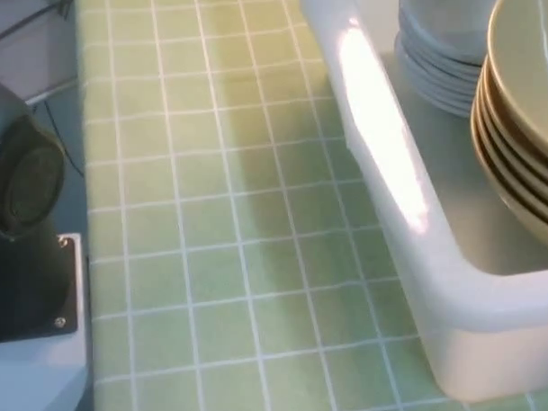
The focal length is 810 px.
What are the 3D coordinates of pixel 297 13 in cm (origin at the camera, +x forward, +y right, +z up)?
(75.5, 2.2, 17.3)

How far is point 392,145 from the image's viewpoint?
1.438 feet

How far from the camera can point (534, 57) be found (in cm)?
53.1

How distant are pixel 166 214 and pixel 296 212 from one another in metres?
0.093

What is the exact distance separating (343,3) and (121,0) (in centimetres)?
31.9

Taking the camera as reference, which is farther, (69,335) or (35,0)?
(35,0)

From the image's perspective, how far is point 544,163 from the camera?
449mm

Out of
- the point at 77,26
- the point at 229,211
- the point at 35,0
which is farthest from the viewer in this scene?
the point at 35,0

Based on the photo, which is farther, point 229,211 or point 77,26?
point 77,26

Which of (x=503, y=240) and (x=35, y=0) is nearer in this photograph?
(x=503, y=240)

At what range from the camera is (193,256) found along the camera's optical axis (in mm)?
568

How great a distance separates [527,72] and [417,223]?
182mm

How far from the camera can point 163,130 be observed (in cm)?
65.6

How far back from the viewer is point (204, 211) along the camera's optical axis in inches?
23.49

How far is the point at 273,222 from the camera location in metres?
0.587

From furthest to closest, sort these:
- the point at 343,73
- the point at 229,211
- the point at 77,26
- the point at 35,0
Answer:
the point at 35,0
the point at 77,26
the point at 229,211
the point at 343,73

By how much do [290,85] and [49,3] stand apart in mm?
400

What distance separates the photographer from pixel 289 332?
52.3cm

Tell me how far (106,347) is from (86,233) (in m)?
0.104

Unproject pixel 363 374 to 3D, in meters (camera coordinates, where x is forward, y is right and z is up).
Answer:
(0.501, 0.056, -0.106)

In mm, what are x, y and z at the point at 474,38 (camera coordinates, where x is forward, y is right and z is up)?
(583, 142, 118)

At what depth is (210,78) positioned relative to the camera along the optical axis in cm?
69.9

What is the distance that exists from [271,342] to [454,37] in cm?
25.5
